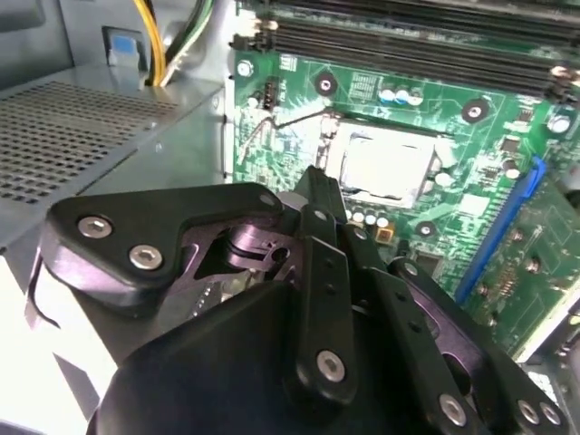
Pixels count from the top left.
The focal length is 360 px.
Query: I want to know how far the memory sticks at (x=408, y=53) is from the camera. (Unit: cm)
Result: ~16.4 centimetres.
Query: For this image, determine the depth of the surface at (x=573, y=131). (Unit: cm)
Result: ~17.0 centimetres.
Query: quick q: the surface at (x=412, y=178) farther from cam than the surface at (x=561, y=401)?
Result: No.
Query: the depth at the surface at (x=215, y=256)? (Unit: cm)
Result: ~11.0 centimetres.
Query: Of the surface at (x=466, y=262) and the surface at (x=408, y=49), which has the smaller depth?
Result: The surface at (x=408, y=49).
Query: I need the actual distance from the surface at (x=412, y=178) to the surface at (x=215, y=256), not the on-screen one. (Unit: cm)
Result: ~13.1 centimetres.
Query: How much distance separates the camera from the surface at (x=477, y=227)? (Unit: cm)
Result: ~21.1 centimetres.
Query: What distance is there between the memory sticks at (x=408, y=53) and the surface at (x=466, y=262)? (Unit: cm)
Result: ~13.5 centimetres.
